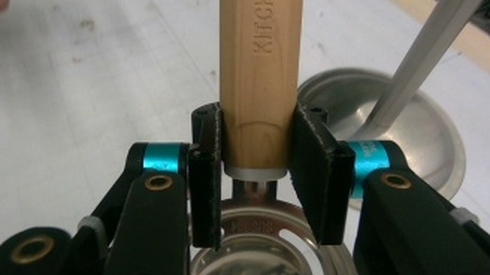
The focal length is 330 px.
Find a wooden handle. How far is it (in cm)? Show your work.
Pixel: (259, 51)
Edges: (220, 59), (298, 59)
Size in the image = 298 − 220 = 78 px
Real size ≈ 2.2 cm
Distance = focal length × real size / size in the image = 330 × 2.2 / 78 = 9.3 cm
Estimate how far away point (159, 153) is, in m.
0.078
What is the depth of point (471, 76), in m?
0.315
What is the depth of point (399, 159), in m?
0.076
